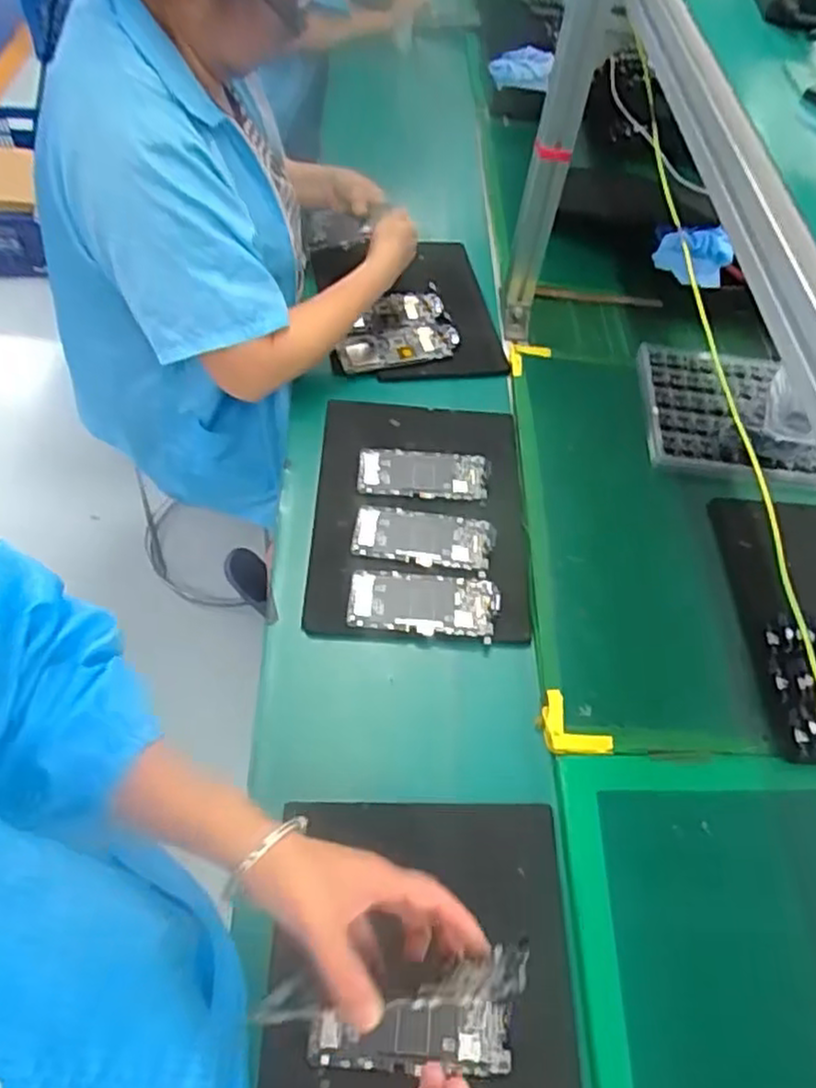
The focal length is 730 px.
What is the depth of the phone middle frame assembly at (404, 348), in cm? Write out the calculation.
Edges: (333, 358), (459, 337)
Physical size ≈ 18.1 cm
Apparent size = √((459 − 333)² + (358 − 337)²) = 128 px
Distance from the camera = focal length × physical size ÷ apparent size = 730 × 18.1 ÷ 128 = 103.2 cm
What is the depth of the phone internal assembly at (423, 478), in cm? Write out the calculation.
Edges: (357, 470), (488, 480)
Physical size ≈ 16.6 cm
Apparent size = √((488 − 357)² + (480 − 470)²) = 131 px
Distance from the camera = focal length × physical size ÷ apparent size = 730 × 16.6 ÷ 131 = 92.5 cm
